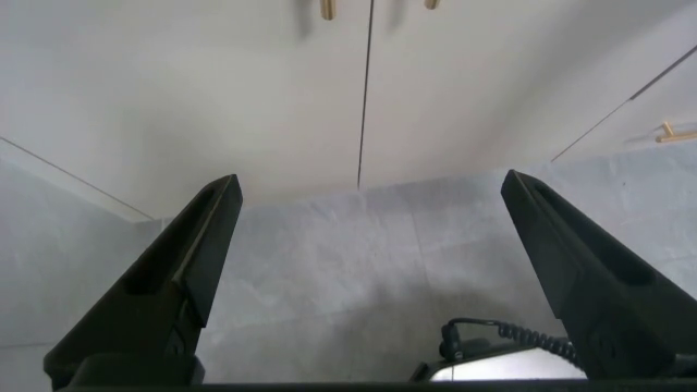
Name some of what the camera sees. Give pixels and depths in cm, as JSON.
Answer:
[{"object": "cabinet", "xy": [218, 75], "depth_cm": 30.0}]

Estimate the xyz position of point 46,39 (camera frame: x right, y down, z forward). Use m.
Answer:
(-0.211, -0.111, 0.246)

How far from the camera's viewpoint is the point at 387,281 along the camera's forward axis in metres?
0.72

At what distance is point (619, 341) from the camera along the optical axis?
0.279ft

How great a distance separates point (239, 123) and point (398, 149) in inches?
8.19

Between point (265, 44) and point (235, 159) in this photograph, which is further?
point (235, 159)

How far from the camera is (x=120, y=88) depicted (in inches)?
11.71

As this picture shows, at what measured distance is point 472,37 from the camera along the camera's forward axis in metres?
0.30

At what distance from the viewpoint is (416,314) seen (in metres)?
0.71

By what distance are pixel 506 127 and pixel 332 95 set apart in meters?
0.25

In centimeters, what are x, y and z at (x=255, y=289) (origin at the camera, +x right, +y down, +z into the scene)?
(-18.5, 18.0, 70.9)

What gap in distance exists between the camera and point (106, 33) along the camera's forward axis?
247 millimetres

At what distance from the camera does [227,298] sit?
2.310 feet

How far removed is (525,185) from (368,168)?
14.85 inches

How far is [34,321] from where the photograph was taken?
42.4cm

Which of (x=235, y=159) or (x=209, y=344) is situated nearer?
(x=235, y=159)

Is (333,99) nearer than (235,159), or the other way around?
(333,99)

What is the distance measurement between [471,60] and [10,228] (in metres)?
0.53
